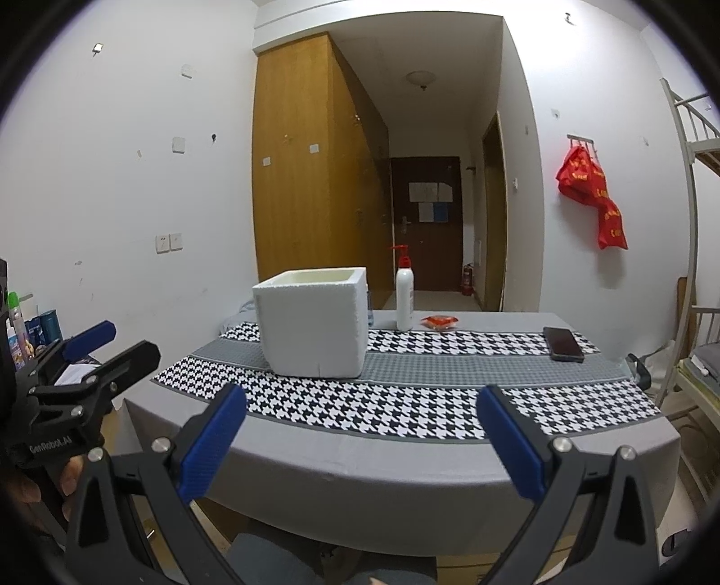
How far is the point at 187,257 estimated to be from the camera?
125.2 centimetres

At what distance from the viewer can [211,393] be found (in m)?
0.408

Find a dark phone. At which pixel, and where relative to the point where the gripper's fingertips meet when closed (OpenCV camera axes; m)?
[563, 344], offset (0.438, 0.047, 0.347)

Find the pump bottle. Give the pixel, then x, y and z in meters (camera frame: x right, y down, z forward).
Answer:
(404,292), at (0.100, -0.031, 0.626)

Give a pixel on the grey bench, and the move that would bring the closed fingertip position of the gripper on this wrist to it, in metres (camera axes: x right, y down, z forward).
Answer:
[405, 454], offset (0.050, 0.134, 0.152)

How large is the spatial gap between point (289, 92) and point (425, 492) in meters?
2.164

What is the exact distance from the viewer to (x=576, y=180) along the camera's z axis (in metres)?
1.009

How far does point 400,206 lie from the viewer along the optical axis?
396.0 centimetres

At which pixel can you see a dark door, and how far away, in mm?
[425,225], 3940 mm

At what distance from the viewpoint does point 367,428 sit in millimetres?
333

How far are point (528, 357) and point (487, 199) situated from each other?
2712 millimetres

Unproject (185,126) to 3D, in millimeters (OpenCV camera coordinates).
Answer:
(-958, -984, 1037)

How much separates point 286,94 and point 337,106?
38.7cm

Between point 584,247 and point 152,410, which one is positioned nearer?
point 152,410

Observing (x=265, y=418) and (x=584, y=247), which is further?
(x=584, y=247)

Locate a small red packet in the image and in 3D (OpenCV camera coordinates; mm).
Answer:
(439,321), at (189, 36, 644)

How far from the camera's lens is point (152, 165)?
91.3cm

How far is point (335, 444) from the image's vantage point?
0.305 meters

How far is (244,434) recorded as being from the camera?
1.032 ft

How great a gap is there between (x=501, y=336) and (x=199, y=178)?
1610mm

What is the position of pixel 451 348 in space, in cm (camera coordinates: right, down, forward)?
(18.9, 8.8, 54.8)

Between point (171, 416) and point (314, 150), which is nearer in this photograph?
point (171, 416)

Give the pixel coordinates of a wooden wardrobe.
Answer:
(311, 180)
